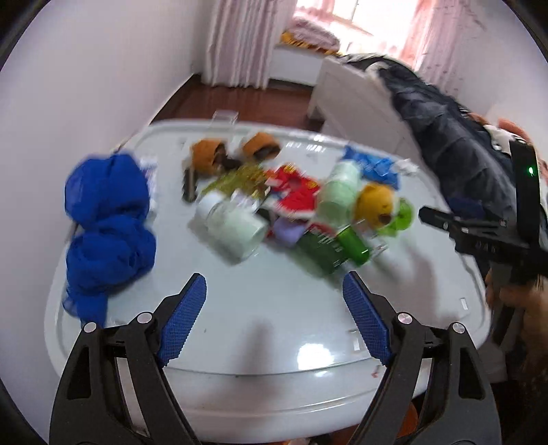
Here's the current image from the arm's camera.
As for the spot at (x=324, y=146) and the spot at (x=112, y=184), the farther away is the spot at (x=324, y=146).
In this image, the depth of the spot at (x=432, y=176) is roughly 0.45 metres.
The photo places the spot at (x=385, y=164) at a depth of 0.35 metres.
The spot at (x=303, y=140) is at a depth of 0.38 metres.
